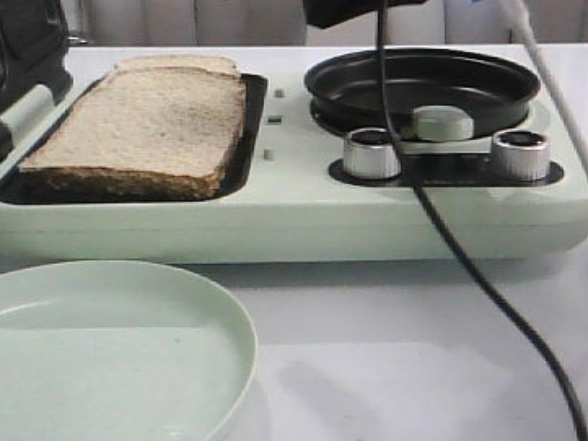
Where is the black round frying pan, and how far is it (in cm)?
(390, 85), 64.0 cm
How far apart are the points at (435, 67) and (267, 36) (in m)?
1.213
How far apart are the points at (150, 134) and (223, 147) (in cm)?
4.6
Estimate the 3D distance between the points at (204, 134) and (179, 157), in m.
0.031
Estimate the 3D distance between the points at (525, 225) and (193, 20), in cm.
151.6
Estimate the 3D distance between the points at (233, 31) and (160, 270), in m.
1.463
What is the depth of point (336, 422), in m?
0.356
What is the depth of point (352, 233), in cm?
42.9
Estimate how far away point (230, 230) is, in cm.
42.7
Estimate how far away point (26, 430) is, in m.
0.338
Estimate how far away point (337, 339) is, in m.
0.417
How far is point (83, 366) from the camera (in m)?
0.381
